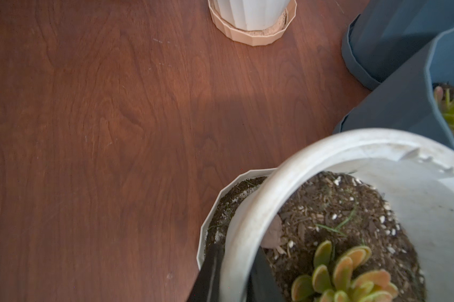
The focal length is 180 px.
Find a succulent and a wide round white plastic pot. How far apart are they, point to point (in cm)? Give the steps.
Succulent: at (371, 288), depth: about 10.7 cm
Wide round white plastic pot: at (250, 4), depth: about 21.4 cm
Difference in the image plane: about 24.6 cm
Depth difference = 21.4 - 10.7 = 10.7 cm
Straight-line distance = sqrt(difference in the image plane^2 + depth difference^2) = sqrt(24.6^2 + 10.7^2) = 26.8 cm
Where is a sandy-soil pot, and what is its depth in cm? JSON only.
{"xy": [410, 10], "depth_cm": 17.4}
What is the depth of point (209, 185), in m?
0.207
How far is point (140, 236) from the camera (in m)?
0.186
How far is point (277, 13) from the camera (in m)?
0.238
